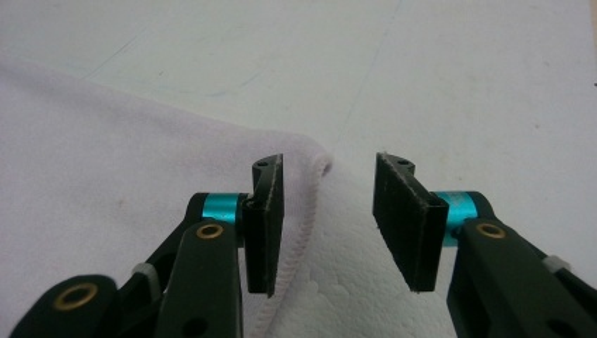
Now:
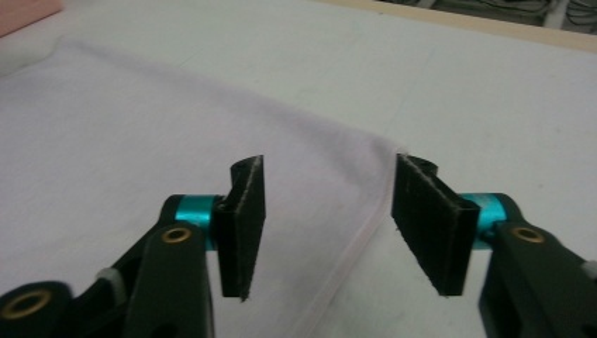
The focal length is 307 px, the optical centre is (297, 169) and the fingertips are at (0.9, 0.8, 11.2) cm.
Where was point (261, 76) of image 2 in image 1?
[215, 48]
